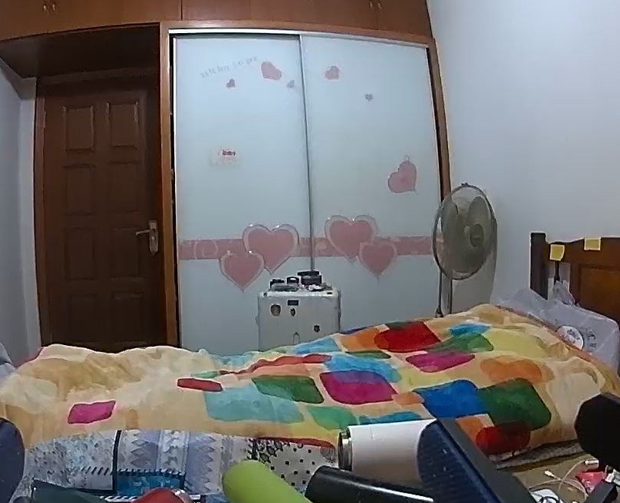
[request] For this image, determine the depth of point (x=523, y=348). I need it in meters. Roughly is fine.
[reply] 1.17 meters
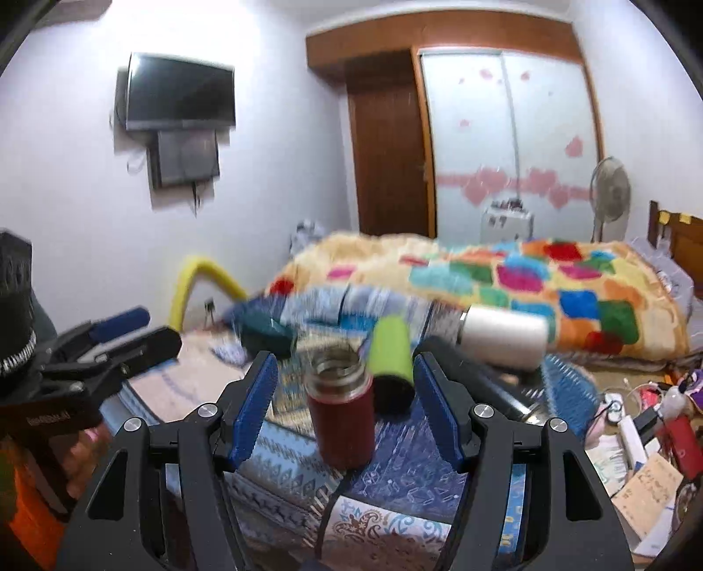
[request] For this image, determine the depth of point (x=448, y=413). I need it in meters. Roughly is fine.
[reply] 0.07 meters
